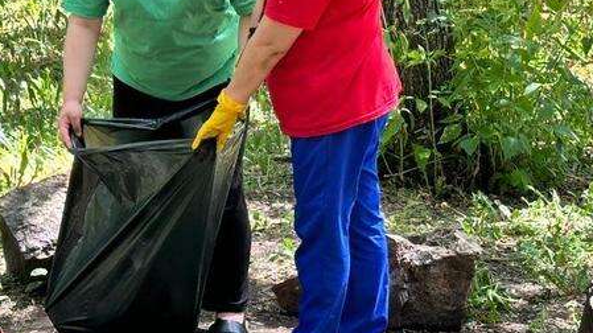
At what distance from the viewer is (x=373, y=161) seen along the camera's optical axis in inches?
170

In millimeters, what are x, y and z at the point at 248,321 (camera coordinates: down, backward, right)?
(603, -5175, -187)

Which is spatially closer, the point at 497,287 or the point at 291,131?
the point at 291,131

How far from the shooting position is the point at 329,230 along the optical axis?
4.14 metres

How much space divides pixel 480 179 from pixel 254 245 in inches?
51.8

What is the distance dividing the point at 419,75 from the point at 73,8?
256cm

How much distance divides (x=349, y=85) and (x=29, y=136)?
415 cm

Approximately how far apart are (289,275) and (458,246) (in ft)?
2.79

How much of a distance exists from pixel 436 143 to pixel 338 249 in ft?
8.73

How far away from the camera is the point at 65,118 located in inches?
178

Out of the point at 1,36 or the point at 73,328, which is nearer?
the point at 73,328

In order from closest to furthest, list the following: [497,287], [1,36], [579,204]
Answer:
[497,287], [579,204], [1,36]

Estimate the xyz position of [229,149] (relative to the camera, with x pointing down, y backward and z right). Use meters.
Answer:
(-0.05, -4.39, -0.22)

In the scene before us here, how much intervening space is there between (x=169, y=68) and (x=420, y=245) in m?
1.19

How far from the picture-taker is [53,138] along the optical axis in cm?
790

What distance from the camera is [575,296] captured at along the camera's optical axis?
5.28 m

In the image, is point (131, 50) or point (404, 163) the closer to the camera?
point (131, 50)

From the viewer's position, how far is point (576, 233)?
5863 millimetres

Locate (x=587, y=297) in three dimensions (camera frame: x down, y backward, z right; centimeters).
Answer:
(41, -428, 91)

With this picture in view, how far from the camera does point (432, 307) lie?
4.94 m

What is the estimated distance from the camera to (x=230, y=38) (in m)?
4.54

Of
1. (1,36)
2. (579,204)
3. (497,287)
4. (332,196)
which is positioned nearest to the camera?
(332,196)

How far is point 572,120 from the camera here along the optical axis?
7076 mm
